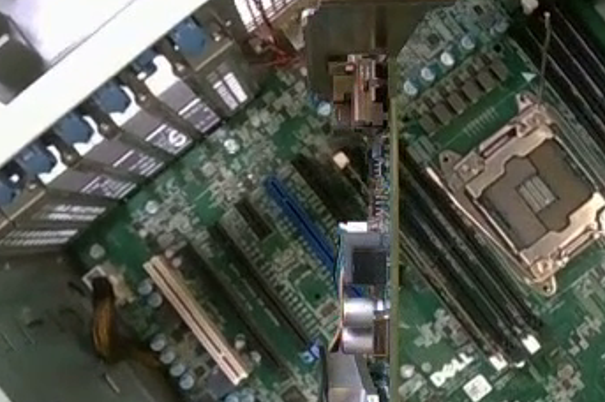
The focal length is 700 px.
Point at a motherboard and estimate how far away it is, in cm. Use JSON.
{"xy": [590, 270], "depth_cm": 39.6}
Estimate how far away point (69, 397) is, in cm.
30.4
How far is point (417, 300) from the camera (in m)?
0.399
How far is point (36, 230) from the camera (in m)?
0.335
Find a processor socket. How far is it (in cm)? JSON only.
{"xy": [522, 187], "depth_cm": 39.5}
